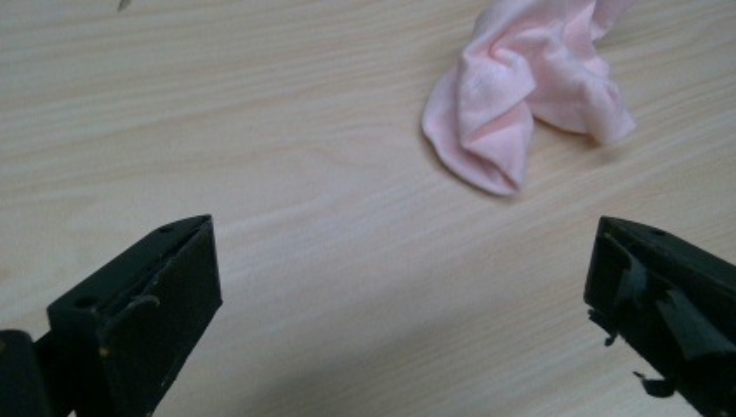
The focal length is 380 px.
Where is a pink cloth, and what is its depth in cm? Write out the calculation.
Pixel: (530, 72)
Endpoints: (429, 97), (620, 97)
Apparent span = 620 - 429 = 191 px
Real span ≈ 8.0 cm
Depth = focal length * real span / apparent span = 380 * 8.0 / 191 = 15.9 cm
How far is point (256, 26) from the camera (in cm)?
20.2
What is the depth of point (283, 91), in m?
0.182
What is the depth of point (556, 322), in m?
0.139
